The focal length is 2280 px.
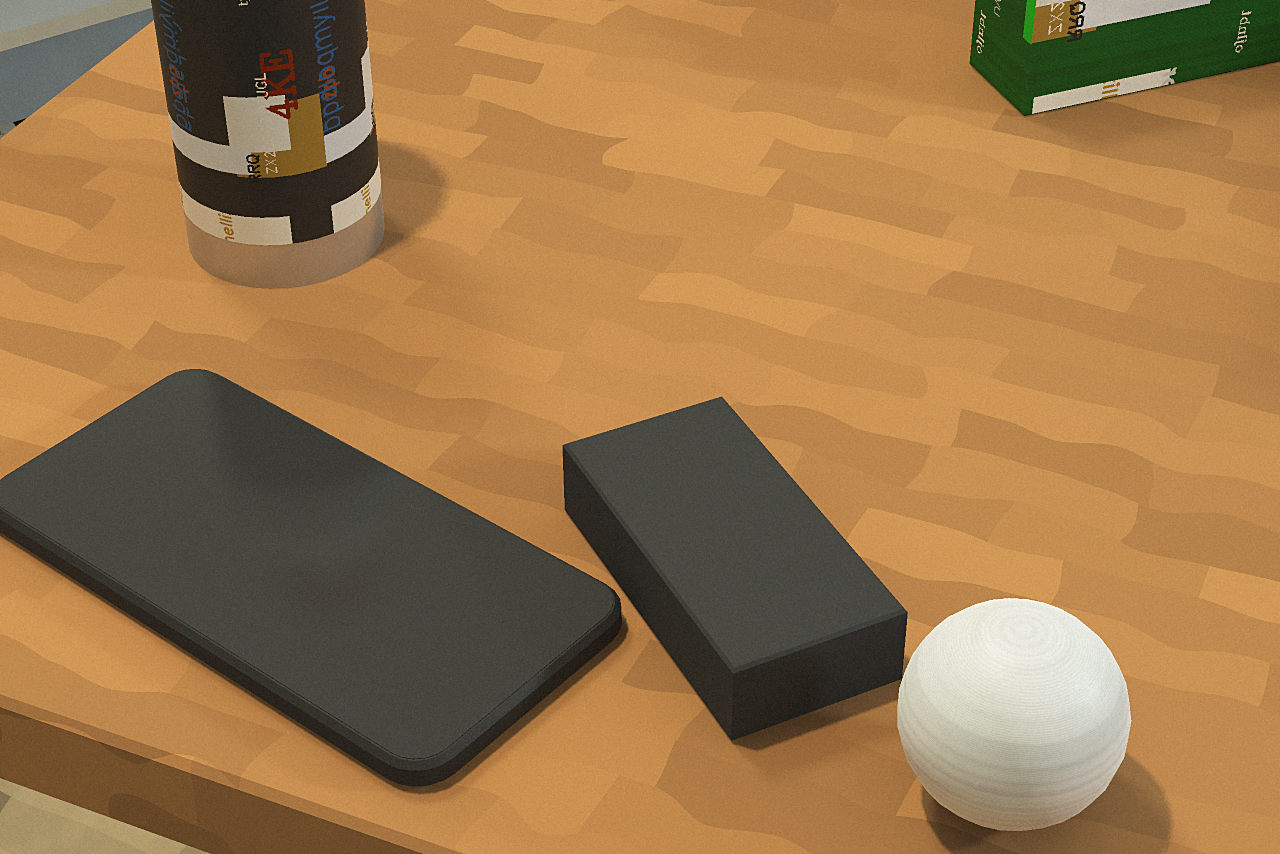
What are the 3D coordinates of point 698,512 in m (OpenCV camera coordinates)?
(0.014, 0.020, 0.541)

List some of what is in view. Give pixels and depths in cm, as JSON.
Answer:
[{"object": "box", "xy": [733, 567], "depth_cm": 52.6}]

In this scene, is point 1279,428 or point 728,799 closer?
point 728,799

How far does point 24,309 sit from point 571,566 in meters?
0.200

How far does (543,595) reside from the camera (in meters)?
0.540

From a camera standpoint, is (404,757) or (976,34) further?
(976,34)

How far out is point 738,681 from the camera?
19.74 inches

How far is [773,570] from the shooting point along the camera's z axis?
20.66 inches

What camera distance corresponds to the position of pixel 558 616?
1.752ft

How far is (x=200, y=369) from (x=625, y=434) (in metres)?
0.125

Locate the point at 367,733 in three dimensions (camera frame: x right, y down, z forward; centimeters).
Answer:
(-6.0, 6.8, 50.4)

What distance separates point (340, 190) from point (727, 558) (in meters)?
0.186

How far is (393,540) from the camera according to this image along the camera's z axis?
55.6 centimetres

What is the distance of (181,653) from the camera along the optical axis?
537mm

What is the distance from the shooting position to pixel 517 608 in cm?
53.6

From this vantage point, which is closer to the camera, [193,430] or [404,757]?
[404,757]

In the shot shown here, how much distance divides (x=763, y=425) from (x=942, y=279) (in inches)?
3.45

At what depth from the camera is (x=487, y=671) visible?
1.704 ft
